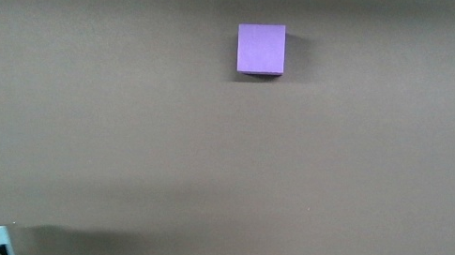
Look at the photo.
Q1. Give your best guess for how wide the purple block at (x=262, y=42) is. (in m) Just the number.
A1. 0.062

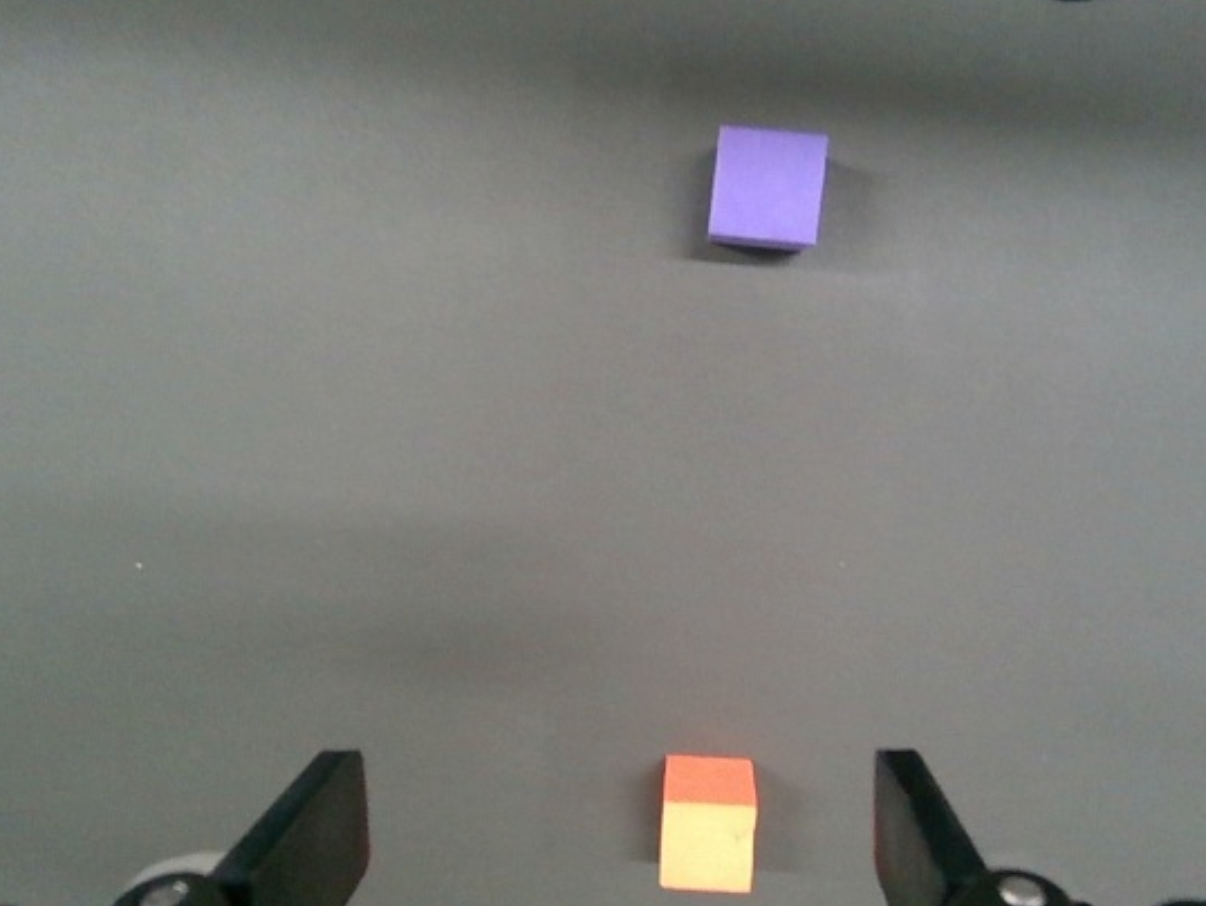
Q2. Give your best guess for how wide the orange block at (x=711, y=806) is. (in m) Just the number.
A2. 0.060

